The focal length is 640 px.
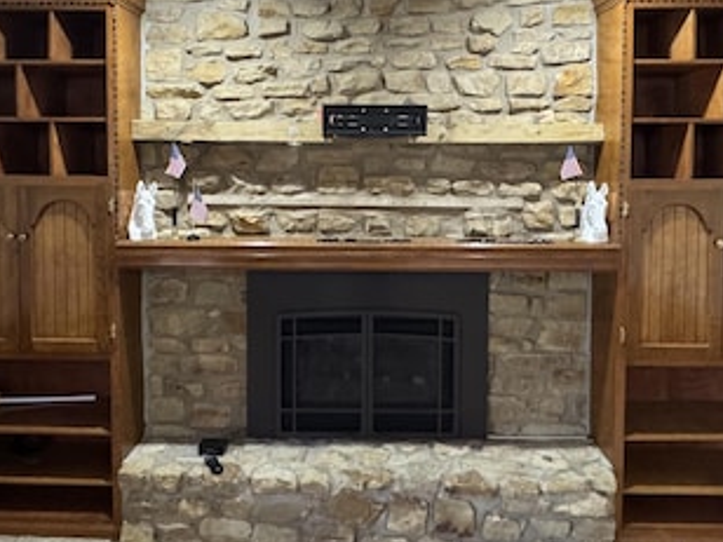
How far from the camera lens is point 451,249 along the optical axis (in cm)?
282

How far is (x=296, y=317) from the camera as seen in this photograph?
3.21 metres

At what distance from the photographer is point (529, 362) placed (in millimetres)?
3232

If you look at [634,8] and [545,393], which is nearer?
[634,8]

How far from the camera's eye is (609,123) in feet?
9.40

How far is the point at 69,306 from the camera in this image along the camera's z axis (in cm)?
292

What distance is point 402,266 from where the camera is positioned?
2.84m

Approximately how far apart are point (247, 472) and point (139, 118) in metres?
1.71

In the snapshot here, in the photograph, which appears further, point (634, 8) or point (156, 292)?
point (156, 292)

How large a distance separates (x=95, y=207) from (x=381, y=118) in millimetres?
1369

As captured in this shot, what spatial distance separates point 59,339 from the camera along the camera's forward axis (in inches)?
116

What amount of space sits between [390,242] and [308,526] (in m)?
1.28

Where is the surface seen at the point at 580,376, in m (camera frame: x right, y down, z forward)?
(1.07, 0.49, 3.24)

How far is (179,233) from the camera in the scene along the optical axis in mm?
3107

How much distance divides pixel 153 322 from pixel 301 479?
1054mm

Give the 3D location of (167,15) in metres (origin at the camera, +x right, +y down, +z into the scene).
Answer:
(-0.95, -1.25, 2.96)

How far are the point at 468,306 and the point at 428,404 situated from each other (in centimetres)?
53

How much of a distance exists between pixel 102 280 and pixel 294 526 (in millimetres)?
1374

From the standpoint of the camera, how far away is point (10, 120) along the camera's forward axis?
2.77m

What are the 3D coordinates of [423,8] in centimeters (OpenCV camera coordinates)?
(30, -128, 295)
